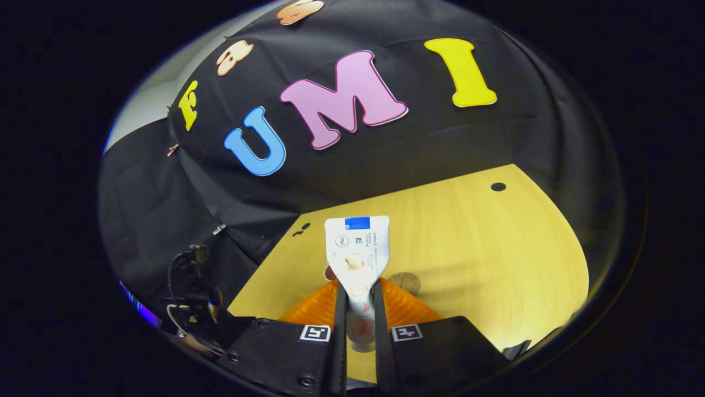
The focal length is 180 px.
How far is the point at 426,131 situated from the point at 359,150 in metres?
0.249

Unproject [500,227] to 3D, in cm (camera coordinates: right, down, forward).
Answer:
(35.2, 6.5, 31.2)

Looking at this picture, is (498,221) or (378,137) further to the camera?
(378,137)

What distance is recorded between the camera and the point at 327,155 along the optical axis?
0.655 m

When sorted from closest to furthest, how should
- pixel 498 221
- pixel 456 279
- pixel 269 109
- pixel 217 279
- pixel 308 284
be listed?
pixel 456 279
pixel 498 221
pixel 308 284
pixel 269 109
pixel 217 279

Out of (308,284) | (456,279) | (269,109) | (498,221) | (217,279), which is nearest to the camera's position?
(456,279)

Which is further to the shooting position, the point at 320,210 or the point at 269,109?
the point at 320,210

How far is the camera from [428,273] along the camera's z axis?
0.332 meters

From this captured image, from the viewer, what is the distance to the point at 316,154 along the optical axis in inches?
25.92

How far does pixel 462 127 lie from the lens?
1.476 feet

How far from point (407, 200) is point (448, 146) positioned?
26.8 cm

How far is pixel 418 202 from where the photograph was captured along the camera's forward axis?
0.582 meters

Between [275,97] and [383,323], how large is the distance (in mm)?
751

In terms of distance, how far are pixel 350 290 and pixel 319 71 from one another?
65.4cm

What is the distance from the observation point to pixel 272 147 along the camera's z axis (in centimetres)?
65.4

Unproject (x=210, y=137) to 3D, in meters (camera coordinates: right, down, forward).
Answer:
(-0.753, -0.395, 0.636)

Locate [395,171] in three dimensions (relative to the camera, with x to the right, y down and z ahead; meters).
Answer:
(0.156, -0.138, 0.644)

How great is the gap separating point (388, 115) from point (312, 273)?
0.624 m

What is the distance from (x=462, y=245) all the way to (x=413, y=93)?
0.504 m

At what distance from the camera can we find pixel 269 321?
6.5 centimetres

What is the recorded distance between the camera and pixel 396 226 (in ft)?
1.757

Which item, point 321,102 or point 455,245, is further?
point 321,102

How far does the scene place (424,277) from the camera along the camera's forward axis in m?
0.328
